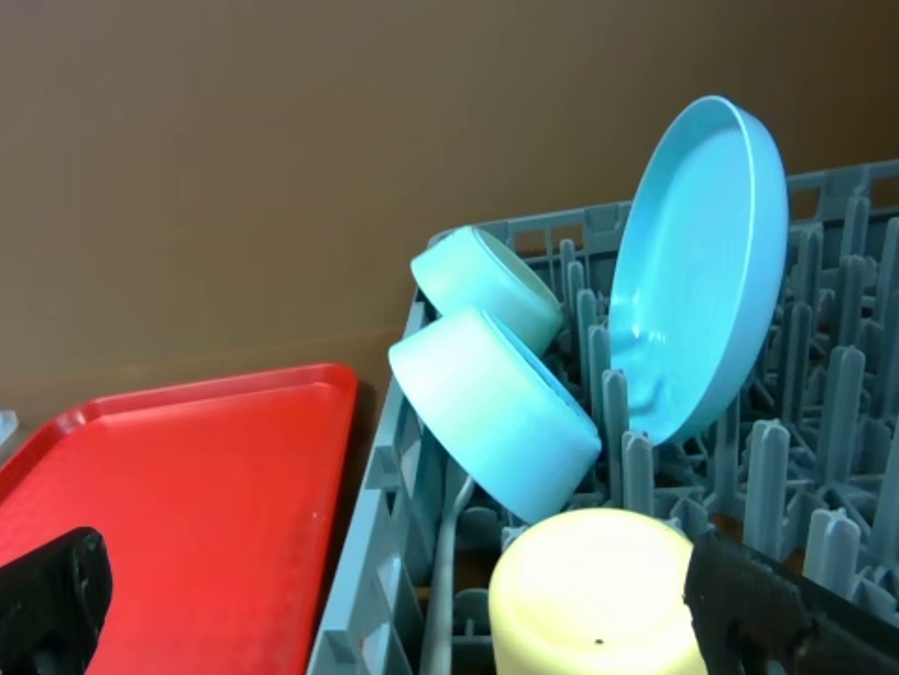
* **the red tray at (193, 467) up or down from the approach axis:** down
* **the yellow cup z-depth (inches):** 5.9
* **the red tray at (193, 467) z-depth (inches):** 18.4
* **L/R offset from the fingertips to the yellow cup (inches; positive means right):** +1.9
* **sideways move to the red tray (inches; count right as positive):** -6.3
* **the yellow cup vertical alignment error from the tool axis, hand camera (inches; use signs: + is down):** +2.1
